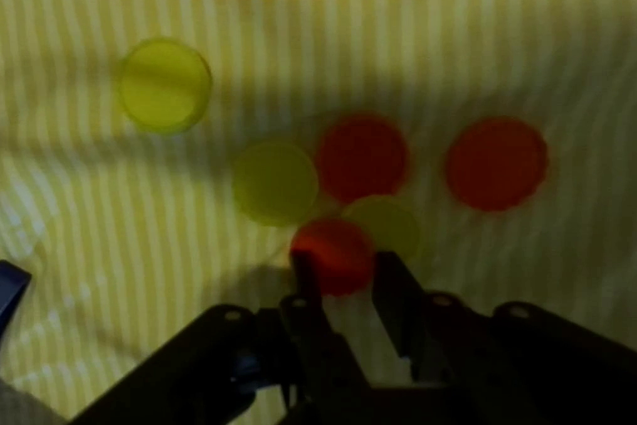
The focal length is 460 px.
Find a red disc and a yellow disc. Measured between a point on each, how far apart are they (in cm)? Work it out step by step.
Red disc: pixel (362, 154), depth ≈ 16.2 cm
Yellow disc: pixel (164, 79), depth ≈ 15.6 cm
Gap across the image ≈ 7.3 cm
Depth gap = 16.2 − 15.6 = 0.6 cm
Straight-line distance = √(gap across the image² + depth gap²) = √(7.3² + 0.6²) = 7.3 cm
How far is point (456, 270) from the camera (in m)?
0.171
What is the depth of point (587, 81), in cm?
14.7
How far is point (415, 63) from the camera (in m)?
0.152
